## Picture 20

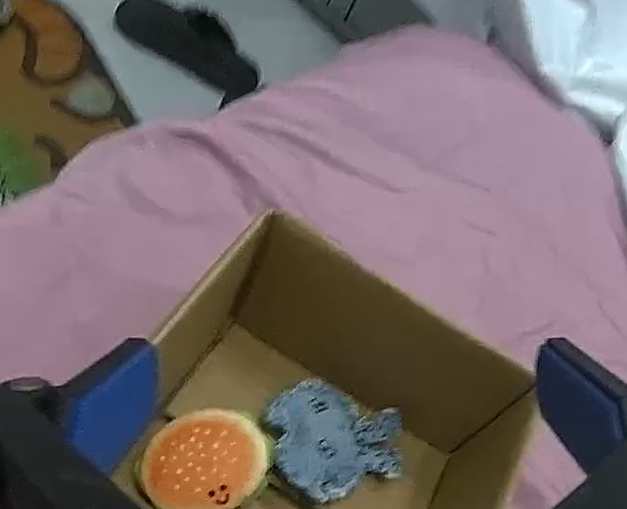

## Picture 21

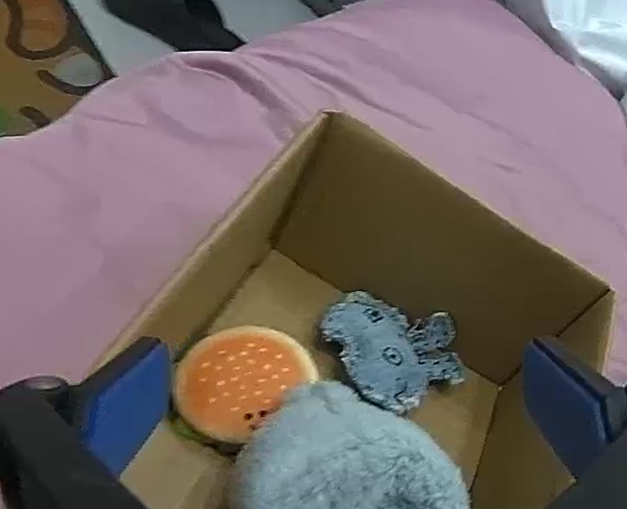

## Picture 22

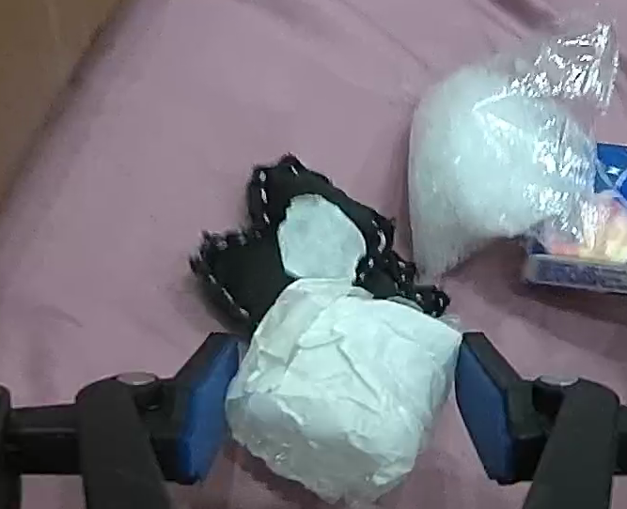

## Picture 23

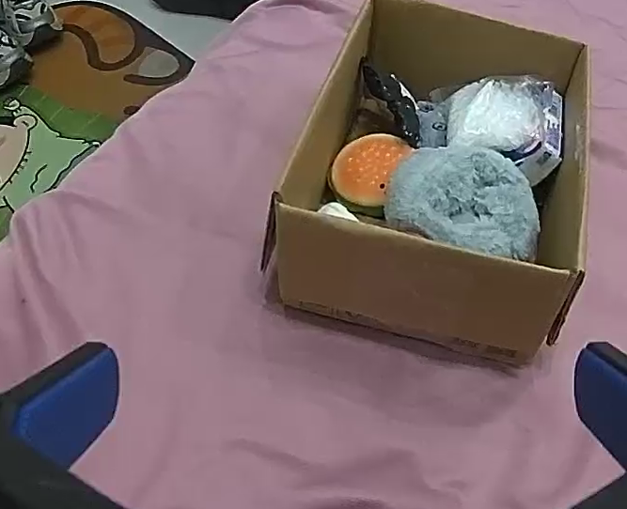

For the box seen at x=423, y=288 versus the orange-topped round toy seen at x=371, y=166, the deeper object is the orange-topped round toy.
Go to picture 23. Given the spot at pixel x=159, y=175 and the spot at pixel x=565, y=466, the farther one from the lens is the spot at pixel x=159, y=175.
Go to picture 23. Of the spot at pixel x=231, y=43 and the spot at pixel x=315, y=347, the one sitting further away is the spot at pixel x=231, y=43.
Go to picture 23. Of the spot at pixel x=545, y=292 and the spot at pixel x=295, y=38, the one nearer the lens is the spot at pixel x=545, y=292.
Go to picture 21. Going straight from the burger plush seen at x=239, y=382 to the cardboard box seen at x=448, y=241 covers 10.9 cm.
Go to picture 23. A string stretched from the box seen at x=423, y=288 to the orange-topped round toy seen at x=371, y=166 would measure 11.3 cm.
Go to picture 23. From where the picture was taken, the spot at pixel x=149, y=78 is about 116.3 cm away.
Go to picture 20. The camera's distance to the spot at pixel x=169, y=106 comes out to 109.0 cm.
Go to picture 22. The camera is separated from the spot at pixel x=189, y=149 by 21.8 cm.
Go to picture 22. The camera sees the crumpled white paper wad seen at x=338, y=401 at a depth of 13.2 cm.
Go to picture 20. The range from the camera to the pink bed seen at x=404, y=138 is 50.9 cm.
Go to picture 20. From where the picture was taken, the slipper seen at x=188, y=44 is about 113.6 cm away.
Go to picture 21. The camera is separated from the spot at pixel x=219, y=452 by 27.6 cm.
